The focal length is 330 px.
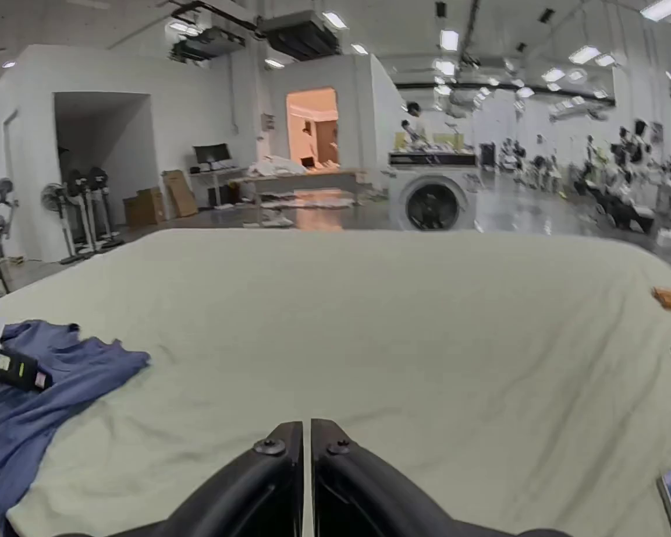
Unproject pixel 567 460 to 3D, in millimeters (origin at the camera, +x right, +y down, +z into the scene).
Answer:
(233, 185, 238)

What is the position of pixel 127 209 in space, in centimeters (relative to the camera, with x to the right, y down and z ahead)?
(-383.5, -113.6, 528.8)

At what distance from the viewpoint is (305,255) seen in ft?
2.98

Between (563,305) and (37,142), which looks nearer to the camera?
(563,305)

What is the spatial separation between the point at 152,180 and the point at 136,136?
0.92 meters

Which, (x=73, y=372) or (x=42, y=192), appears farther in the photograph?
(x=42, y=192)

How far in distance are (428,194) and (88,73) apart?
5.08 metres

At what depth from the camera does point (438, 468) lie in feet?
0.87

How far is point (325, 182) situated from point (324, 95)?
5.64 meters

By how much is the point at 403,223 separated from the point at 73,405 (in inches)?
82.75

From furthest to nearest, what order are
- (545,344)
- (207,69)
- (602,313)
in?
(207,69), (602,313), (545,344)

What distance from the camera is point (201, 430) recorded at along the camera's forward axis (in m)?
0.32

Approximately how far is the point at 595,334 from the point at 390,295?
1.261 feet

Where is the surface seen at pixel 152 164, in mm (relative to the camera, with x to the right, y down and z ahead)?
(-3209, -1874, 5081)

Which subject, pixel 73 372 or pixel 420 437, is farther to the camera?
pixel 73 372

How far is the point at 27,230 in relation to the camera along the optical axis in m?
3.32

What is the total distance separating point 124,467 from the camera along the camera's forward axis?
25.6cm

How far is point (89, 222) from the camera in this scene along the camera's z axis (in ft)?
12.10

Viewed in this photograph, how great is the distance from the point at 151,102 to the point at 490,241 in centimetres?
595.5

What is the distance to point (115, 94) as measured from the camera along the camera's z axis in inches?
159.91

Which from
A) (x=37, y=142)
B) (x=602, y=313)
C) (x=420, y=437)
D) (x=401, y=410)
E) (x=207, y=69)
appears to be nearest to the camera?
(x=420, y=437)

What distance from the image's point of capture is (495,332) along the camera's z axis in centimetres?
47.9

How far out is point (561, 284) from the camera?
0.62 metres
